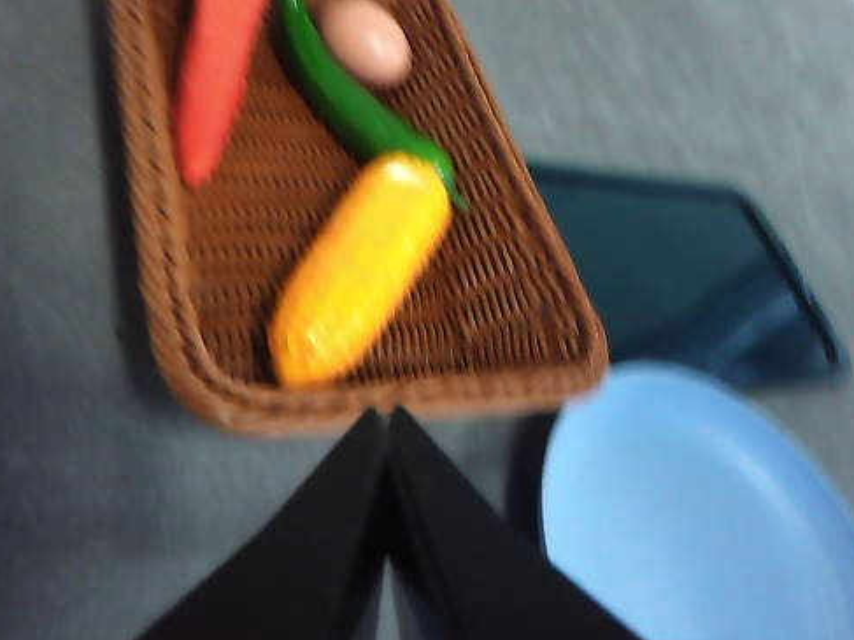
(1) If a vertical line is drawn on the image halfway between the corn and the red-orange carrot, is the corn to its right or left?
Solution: Right.
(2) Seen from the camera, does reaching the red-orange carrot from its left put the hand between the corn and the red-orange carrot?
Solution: No.
